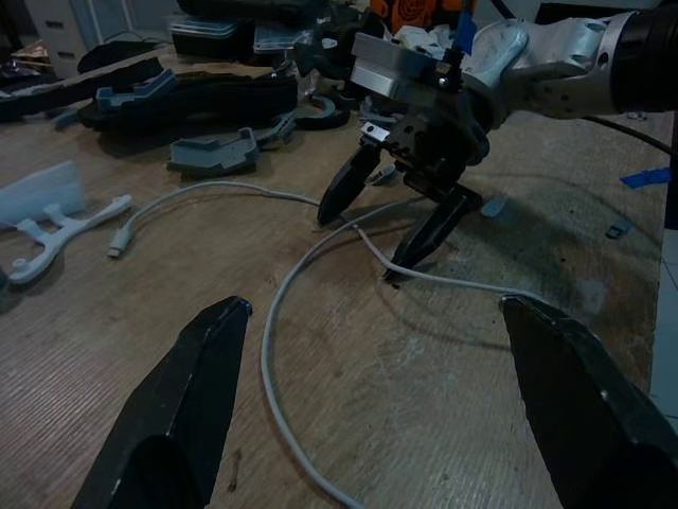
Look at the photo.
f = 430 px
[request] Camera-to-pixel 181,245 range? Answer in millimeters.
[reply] 323
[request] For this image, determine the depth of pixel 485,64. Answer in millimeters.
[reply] 294
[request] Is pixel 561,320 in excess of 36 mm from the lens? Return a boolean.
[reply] true
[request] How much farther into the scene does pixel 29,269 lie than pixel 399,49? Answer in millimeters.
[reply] 44
